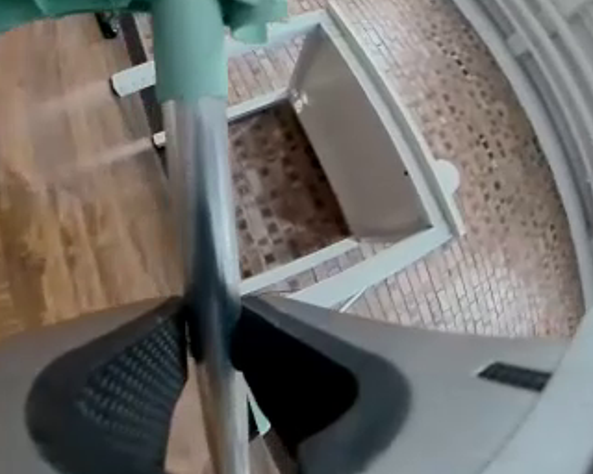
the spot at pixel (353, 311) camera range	4.4 ft
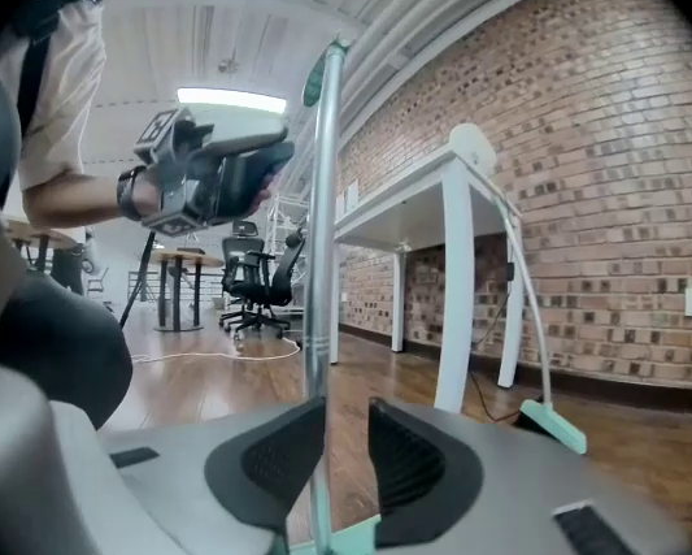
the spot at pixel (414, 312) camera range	3.9 ft
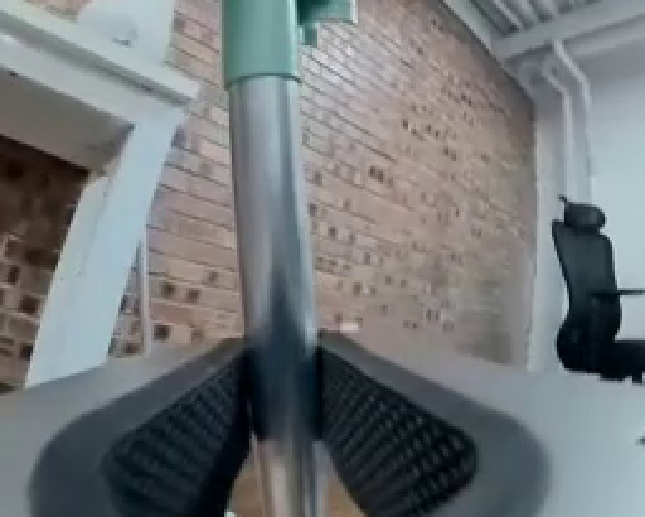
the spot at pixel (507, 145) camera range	8.0 ft
